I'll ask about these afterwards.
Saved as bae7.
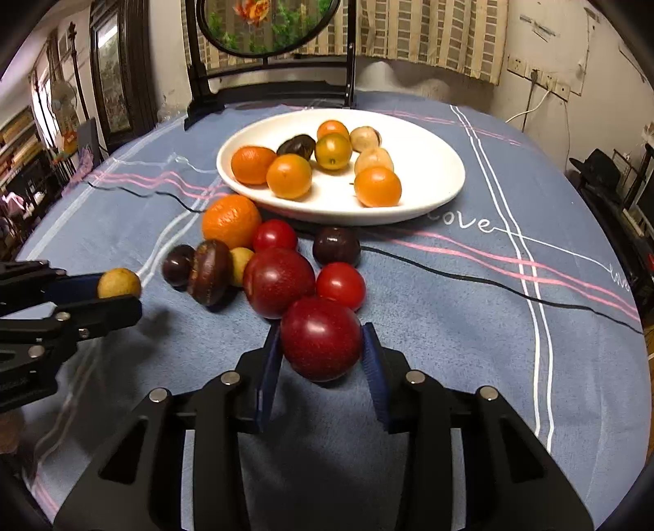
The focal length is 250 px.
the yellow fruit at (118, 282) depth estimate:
0.102 m
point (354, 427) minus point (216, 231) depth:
-0.056 m
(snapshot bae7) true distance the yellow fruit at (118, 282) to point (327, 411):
0.129 m
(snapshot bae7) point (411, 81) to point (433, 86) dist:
0.098 m
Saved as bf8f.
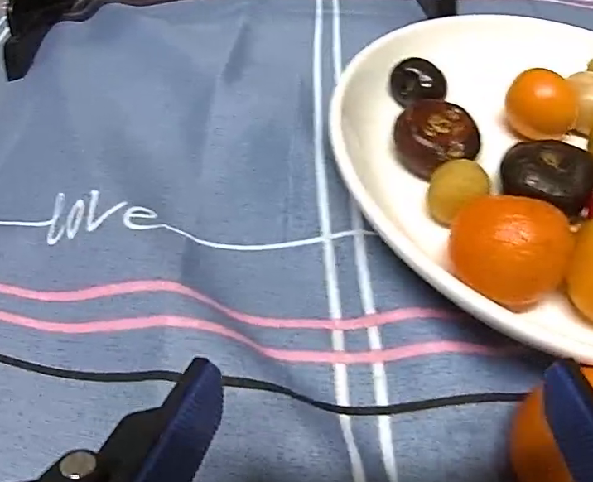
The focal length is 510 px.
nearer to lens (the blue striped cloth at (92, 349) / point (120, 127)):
The blue striped cloth at (92, 349)
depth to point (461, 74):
0.270 m
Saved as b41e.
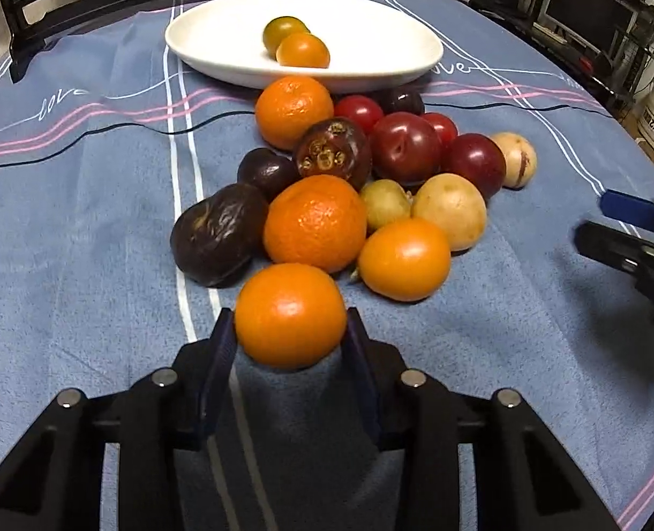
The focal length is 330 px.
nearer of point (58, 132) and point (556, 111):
Point (58, 132)
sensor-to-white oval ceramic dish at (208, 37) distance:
0.247 m
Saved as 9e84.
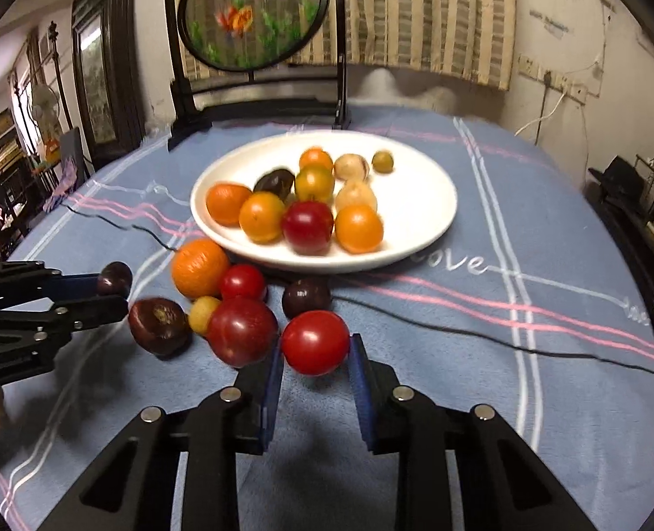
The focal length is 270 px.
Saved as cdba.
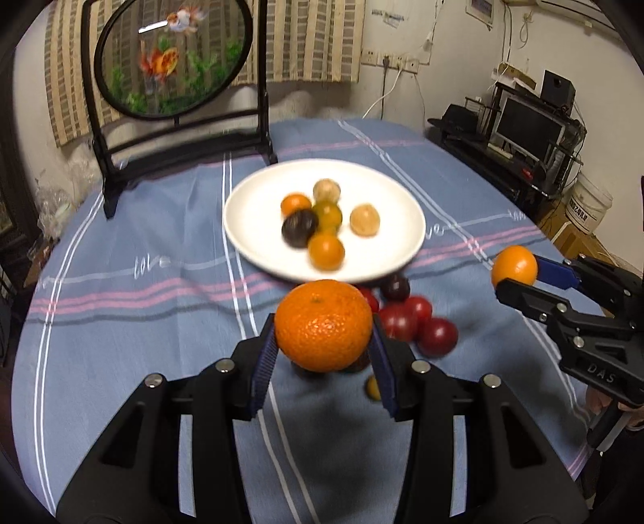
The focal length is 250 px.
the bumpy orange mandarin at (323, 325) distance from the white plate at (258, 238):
0.215 m
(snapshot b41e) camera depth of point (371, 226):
0.145 m
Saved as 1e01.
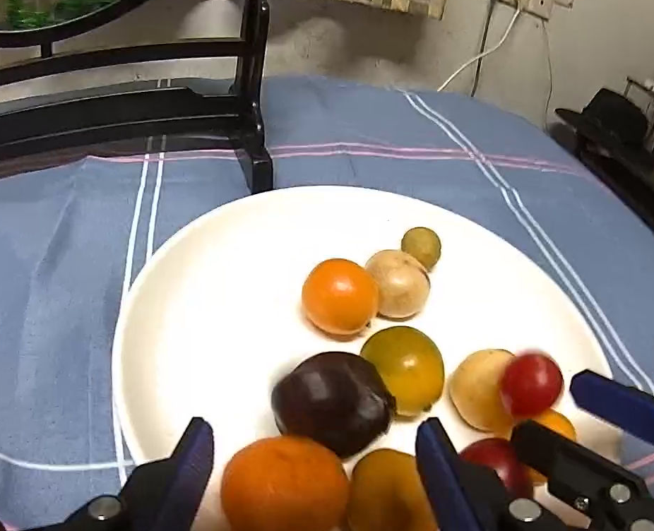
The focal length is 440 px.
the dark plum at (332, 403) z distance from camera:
0.155 m
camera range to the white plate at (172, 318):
0.199 m
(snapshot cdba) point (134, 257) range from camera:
0.259 m
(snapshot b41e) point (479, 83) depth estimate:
0.255 m
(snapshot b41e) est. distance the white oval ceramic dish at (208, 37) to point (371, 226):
0.263 m
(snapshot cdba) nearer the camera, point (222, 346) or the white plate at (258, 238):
Point (222, 346)
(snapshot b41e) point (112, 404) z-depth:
0.067 m
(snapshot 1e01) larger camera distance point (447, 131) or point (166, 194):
Point (447, 131)
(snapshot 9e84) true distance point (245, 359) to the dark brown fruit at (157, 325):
0.064 m
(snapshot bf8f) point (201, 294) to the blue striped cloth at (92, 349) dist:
0.048 m
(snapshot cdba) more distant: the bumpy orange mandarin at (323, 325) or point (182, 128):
Point (182, 128)
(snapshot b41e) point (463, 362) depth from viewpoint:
0.128 m
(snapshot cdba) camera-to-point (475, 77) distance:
1.017 m
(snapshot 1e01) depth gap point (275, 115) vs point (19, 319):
0.234 m
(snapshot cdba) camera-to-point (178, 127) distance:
0.355 m
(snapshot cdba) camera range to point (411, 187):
0.396 m
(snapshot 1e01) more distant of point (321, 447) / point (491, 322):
Point (491, 322)
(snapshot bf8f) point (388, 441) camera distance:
0.156 m
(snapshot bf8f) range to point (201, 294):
0.185 m
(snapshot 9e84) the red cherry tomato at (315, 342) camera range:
0.108 m
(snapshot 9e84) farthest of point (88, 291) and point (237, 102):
Point (237, 102)
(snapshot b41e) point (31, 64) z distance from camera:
0.246 m
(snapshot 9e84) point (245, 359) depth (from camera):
0.133 m
